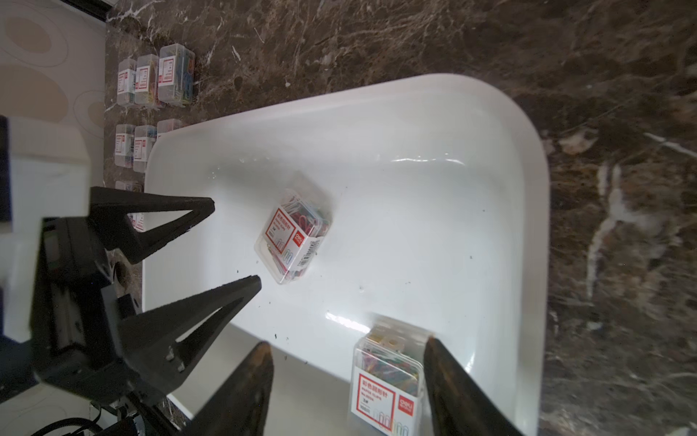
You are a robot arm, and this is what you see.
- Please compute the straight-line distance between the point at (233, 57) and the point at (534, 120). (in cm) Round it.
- approximately 32cm
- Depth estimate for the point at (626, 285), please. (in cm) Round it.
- approximately 13cm
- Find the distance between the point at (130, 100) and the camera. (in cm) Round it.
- approximately 41cm
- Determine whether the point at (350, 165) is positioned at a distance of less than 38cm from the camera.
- yep
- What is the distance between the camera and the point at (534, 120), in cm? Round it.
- approximately 15cm
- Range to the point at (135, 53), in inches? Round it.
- approximately 18in
